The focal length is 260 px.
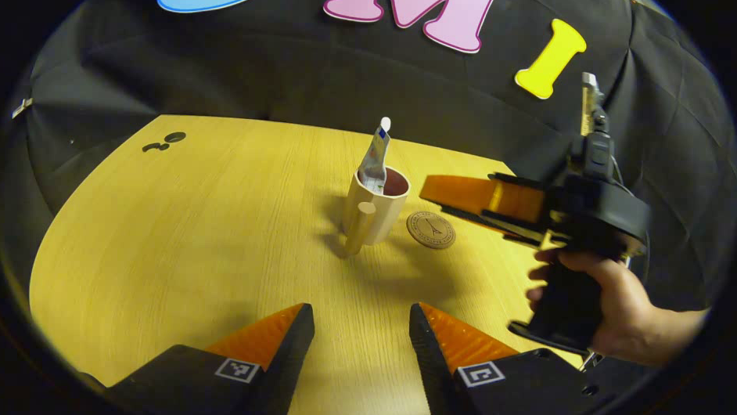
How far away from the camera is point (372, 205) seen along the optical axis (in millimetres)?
275

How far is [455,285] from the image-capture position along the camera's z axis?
1.127ft

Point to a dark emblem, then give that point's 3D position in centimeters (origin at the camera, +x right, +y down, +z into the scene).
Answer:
(175, 137), at (-42.8, -17.1, 41.3)

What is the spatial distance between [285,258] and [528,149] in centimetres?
81.5

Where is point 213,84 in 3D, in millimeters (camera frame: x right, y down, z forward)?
(-358, -316, 429)

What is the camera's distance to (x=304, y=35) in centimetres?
37.2

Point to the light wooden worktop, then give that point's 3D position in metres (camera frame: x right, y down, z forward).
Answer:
(180, 239), at (-0.253, 0.051, 0.267)

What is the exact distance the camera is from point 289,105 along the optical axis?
0.522 metres

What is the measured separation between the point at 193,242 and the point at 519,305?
50.9 cm

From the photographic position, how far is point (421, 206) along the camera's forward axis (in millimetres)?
467

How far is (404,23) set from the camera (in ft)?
1.202

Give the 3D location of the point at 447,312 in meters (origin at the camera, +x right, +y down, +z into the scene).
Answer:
(0.108, 0.163, 0.304)

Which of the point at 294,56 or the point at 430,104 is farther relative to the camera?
the point at 430,104

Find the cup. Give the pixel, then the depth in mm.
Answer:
[381, 203], 302 mm

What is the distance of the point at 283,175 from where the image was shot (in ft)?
1.397

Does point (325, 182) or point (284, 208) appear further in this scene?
point (325, 182)

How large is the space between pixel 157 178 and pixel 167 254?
18.5 cm

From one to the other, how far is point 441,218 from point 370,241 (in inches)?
6.74

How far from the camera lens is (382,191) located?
0.341 m

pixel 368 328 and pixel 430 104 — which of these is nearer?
pixel 368 328
